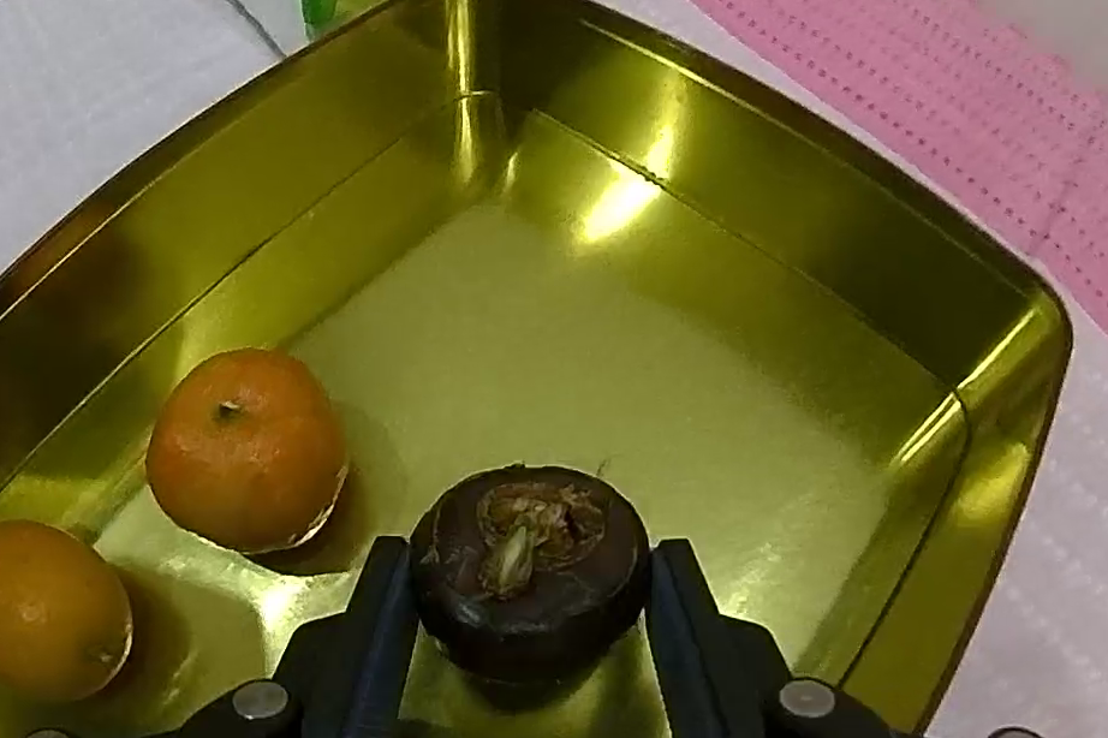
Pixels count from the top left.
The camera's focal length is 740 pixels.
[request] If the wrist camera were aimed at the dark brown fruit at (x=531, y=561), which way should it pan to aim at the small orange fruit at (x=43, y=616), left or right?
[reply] Left.
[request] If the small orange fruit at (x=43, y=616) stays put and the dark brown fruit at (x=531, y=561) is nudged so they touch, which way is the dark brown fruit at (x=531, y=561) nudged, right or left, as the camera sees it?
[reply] Left.
